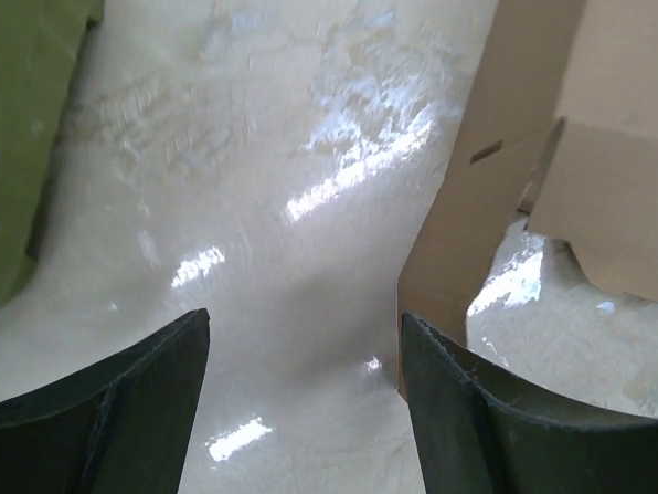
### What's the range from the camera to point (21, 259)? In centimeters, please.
20.6 centimeters

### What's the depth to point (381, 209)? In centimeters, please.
23.4 centimeters

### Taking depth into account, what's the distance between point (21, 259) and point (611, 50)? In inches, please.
10.1 inches

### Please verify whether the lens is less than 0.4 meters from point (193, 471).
yes

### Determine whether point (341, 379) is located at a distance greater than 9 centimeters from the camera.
yes

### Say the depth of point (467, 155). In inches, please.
7.9 inches

